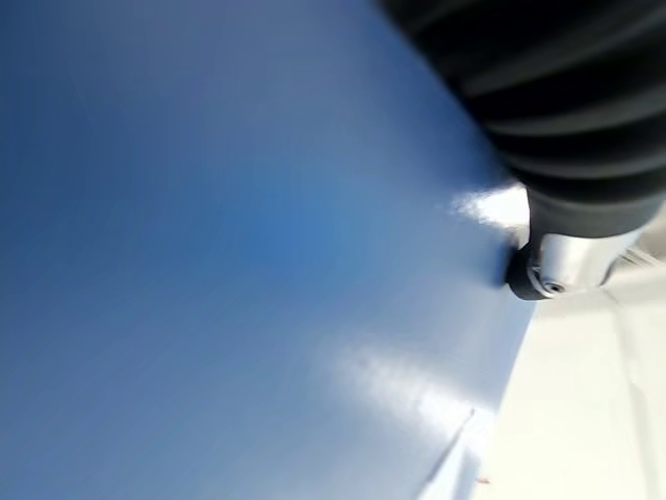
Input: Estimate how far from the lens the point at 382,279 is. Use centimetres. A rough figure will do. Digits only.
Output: 7
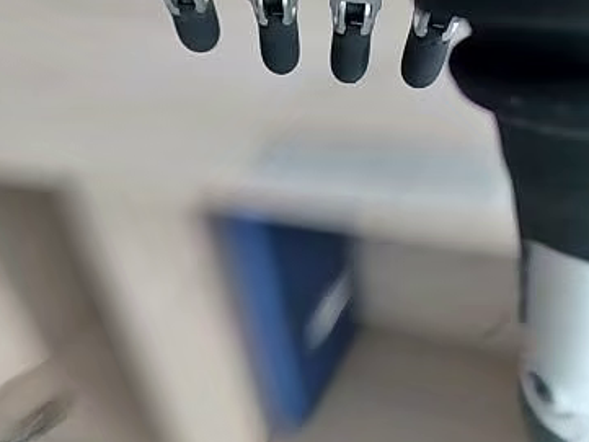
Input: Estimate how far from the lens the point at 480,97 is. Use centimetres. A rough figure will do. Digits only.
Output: 6
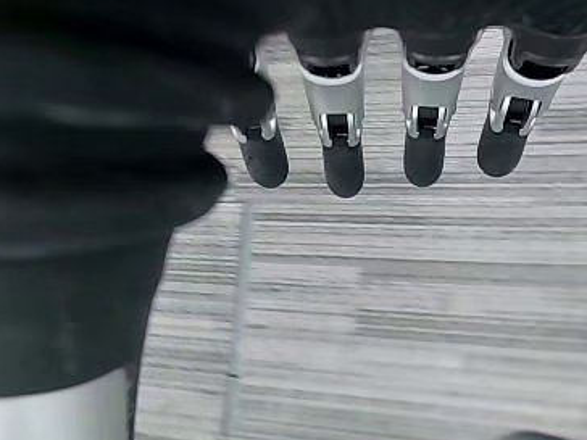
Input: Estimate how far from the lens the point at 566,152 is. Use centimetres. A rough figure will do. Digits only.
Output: 56
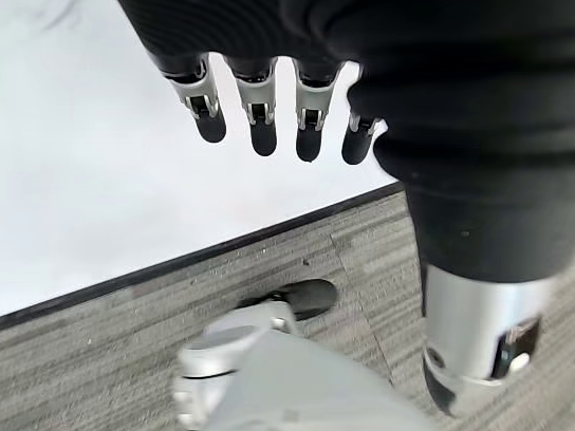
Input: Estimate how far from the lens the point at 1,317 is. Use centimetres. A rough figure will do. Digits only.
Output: 49
